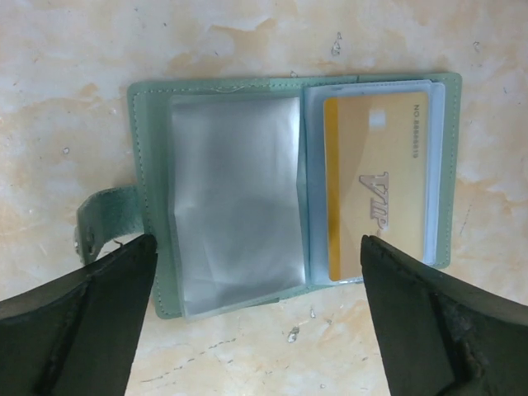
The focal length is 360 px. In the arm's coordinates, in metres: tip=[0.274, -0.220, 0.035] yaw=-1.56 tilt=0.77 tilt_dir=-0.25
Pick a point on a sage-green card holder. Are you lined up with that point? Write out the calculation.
Sage-green card holder: pixel (129, 209)
Where the gripper would land if lowered straight down: (252, 239)
Error right in the image ≈ -0.053 m
Error up in the image ≈ 0.013 m
Image right, in the arm's axes = (cos(yaw), sin(yaw)) = (cos(-1.56), sin(-1.56)) = (0.011, -1.000)
Image up, in the arm's axes = (-sin(yaw), cos(yaw)) = (1.000, 0.011)
Move = error right × image right + error up × image up = -0.053 × (0.011, -1.000) + 0.013 × (1.000, 0.011) = (0.012, 0.053) m
Target = tip + move = (0.274, -0.220) + (0.012, 0.053) = (0.286, -0.167) m
Distance to move = √(0.012² + 0.053²) = 0.054 m
Lined up (within 0.02 m)? 0.054 ≥ 0.02, so no
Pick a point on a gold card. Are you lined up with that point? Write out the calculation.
Gold card: pixel (376, 129)
Where the gripper would land if lowered straight down: (252, 239)
Error right in the image ≈ 0.057 m
Error up in the image ≈ 0.048 m
Image right, in the arm's axes = (cos(yaw), sin(yaw)) = (cos(-1.56), sin(-1.56)) = (0.011, -1.000)
Image up, in the arm's axes = (-sin(yaw), cos(yaw)) = (1.000, 0.011)
Move = error right × image right + error up × image up = 0.057 × (0.011, -1.000) + 0.048 × (1.000, 0.011) = (0.049, -0.056) m
Target = tip + move = (0.274, -0.220) + (0.049, -0.056) = (0.323, -0.276) m
Distance to move = √(0.049² + (-0.056)²) = 0.074 m
Lined up (within 0.02 m)? 0.074 ≥ 0.02, so no
